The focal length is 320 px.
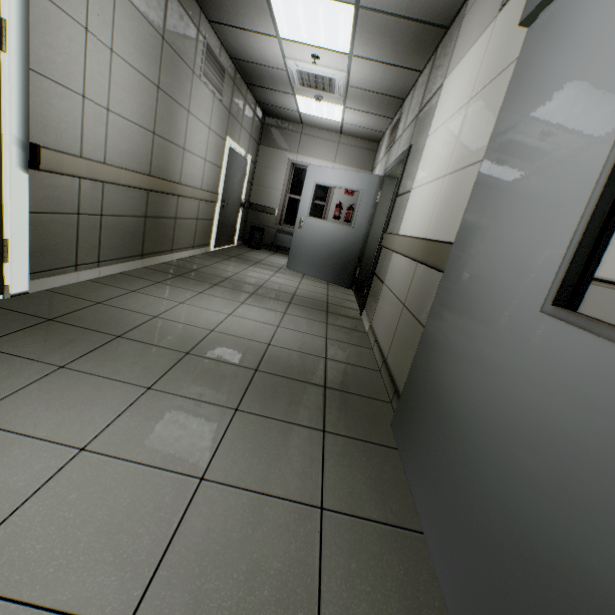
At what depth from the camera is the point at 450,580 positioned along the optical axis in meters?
1.05

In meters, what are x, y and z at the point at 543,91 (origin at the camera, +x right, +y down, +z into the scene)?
(0.88, -0.81, 1.20)

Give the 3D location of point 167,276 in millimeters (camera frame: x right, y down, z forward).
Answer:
(-1769, -394, 4048)

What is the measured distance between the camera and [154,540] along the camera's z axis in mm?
1043

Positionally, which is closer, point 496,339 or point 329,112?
point 496,339

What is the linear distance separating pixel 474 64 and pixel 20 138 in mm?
3254

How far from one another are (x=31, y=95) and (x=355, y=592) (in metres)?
3.43

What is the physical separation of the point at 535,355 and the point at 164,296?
3.21 m

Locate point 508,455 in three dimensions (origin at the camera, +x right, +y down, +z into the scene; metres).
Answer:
(0.58, 0.43, 0.93)

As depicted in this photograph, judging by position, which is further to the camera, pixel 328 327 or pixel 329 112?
pixel 329 112

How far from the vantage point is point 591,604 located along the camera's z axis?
618 millimetres

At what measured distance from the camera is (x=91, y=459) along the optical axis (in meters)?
1.27

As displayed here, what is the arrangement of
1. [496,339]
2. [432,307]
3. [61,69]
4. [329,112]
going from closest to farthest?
[496,339]
[432,307]
[61,69]
[329,112]

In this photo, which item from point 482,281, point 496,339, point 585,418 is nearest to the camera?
point 585,418

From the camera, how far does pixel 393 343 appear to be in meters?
2.61

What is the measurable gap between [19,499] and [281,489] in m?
0.90

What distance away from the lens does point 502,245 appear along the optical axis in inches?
48.3

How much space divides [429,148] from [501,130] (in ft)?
5.44

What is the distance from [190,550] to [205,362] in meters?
1.28

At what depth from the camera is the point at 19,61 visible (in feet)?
6.93

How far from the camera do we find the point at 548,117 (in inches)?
44.4

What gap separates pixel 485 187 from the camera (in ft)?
4.87
